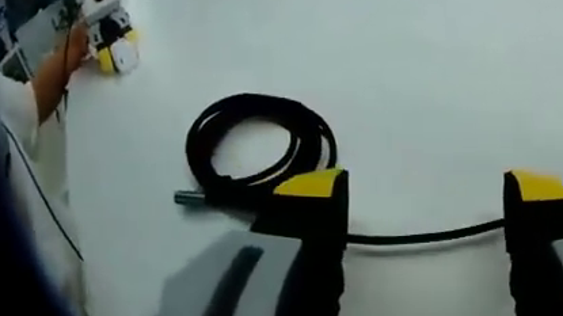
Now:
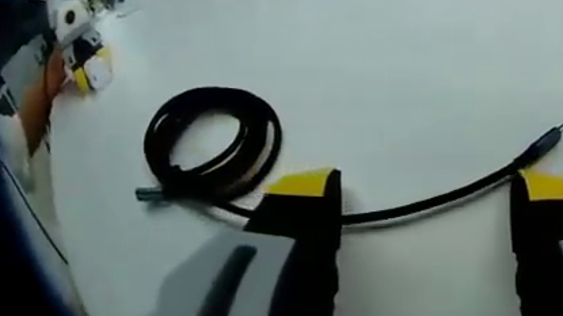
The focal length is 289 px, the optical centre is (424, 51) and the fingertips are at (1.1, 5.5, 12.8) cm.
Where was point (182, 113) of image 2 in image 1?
[225, 116]
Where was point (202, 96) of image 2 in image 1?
[250, 102]
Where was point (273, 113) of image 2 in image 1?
[327, 128]
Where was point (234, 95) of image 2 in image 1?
[283, 105]
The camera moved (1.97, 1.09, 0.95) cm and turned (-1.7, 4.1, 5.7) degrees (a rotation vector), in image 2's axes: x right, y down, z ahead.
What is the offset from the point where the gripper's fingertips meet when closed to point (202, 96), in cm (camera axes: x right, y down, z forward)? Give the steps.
Match in image 1: (250, 102)
Lens distortion: too large to triangulate
Depth by eye ≈ 16.8 cm
Right of the camera ≈ -16.7 cm
Down from the camera ≈ 3.4 cm
Offset = (right, down, depth) − fingertips = (-16.7, 3.4, 16.8) − (1.1, 5.5, 12.8) = (-17.8, -2.1, 4.0) cm
Would closing now pinch that exact spot? no
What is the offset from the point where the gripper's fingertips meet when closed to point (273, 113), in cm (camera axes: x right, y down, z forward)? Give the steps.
Match in image 1: (327, 128)
Lens distortion: too large to triangulate
Depth by eye ≈ 16.0 cm
Right of the camera ≈ -9.5 cm
Down from the camera ≈ 3.9 cm
Offset = (right, down, depth) − fingertips = (-9.5, 3.9, 16.0) − (1.1, 5.5, 12.8) = (-10.6, -1.6, 3.2) cm
Would closing now pinch that exact spot? no
